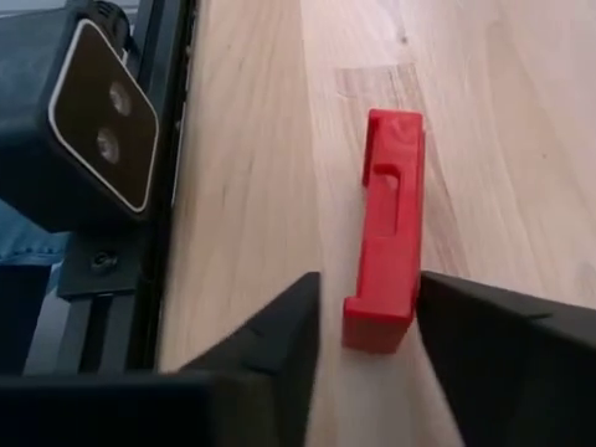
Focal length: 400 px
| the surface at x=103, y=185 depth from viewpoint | 11 cm |
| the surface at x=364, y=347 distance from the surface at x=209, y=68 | 14 cm |
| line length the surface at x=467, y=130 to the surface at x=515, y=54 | 5 cm |
